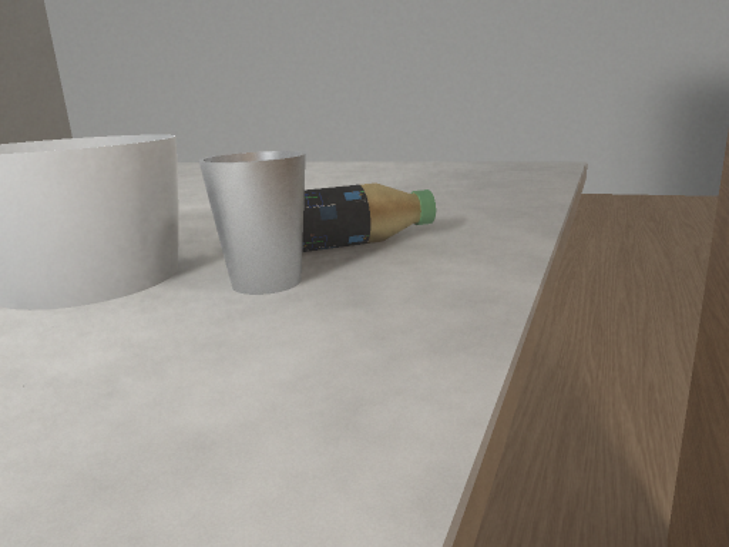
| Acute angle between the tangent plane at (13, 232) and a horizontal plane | 82° |
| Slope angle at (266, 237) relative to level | 83° |
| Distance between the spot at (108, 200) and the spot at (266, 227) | 10 cm |
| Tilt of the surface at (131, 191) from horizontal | 83° |
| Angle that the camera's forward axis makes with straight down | 72° |
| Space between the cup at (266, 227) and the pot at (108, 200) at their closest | 3 cm |
